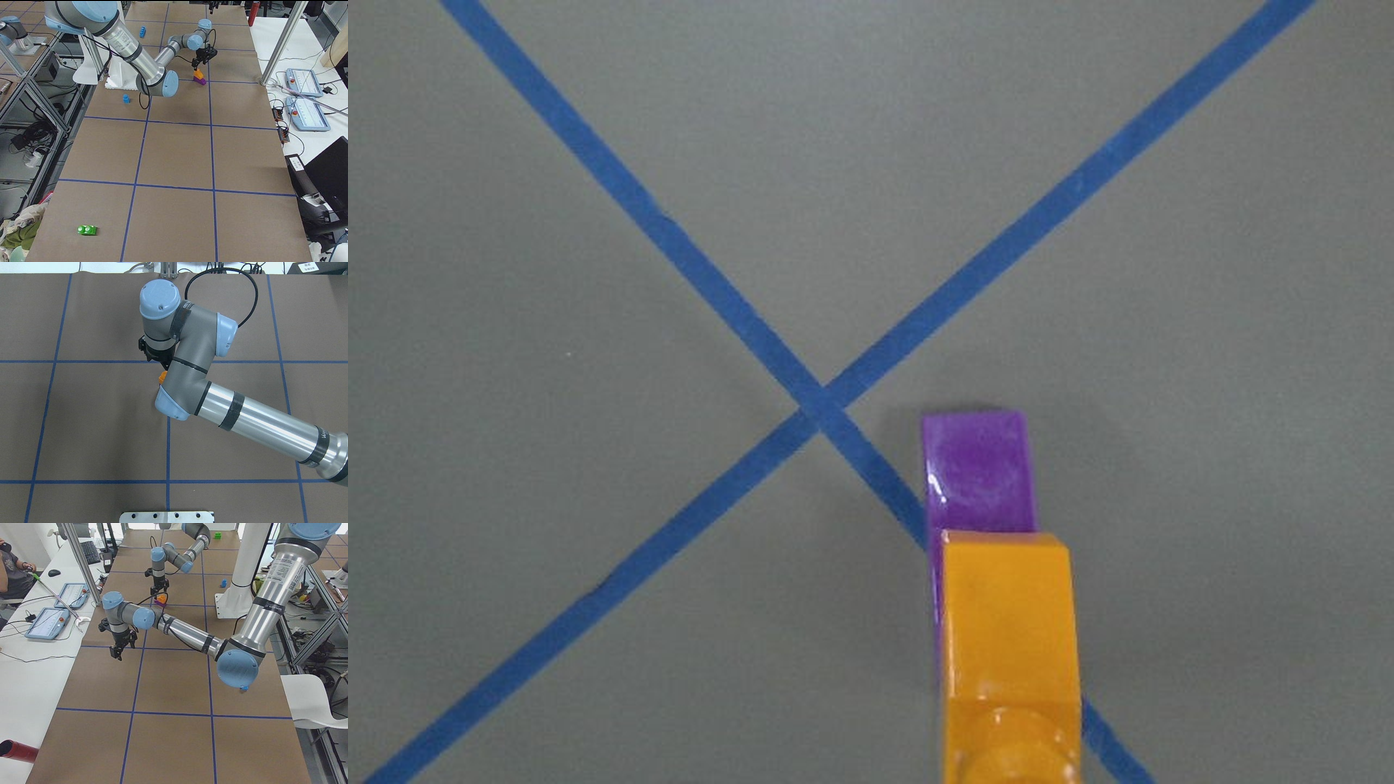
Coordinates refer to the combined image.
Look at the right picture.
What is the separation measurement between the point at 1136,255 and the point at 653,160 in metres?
0.158

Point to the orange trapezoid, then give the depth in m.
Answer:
(1009, 629), 0.171 m

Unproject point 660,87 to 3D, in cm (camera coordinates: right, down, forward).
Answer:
(-6.9, -9.8, 24.5)

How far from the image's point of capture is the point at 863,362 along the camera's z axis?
244 mm

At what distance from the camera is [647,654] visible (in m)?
0.250

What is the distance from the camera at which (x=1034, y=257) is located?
0.792 feet

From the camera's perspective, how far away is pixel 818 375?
24.5 centimetres

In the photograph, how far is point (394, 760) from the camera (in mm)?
255

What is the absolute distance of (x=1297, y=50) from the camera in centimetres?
23.6

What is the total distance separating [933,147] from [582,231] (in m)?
0.117

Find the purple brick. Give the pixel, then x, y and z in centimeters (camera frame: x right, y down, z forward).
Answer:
(976, 468), at (2.9, 2.2, 21.5)

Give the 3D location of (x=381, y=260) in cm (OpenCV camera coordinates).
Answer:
(-16.3, -4.3, 25.1)

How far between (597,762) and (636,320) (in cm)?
14.8

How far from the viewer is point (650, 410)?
24.8cm

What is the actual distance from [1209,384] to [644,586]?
0.637 ft

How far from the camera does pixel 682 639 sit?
24.9 cm
